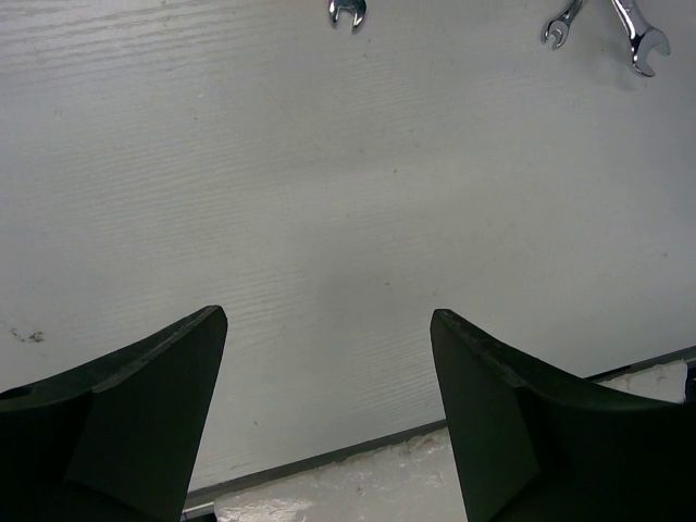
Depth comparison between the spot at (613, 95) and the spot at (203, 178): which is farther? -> Looks like the spot at (613, 95).
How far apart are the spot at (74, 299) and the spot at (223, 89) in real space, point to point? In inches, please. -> Roughly 5.7 inches in a straight line.
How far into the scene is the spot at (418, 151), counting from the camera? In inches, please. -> Looks like 10.2 inches.
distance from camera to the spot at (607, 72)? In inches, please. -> Its depth is about 10.7 inches.
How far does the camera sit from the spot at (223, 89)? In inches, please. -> Its depth is about 8.9 inches.
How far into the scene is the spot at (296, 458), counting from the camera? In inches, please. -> Roughly 12.1 inches from the viewpoint.
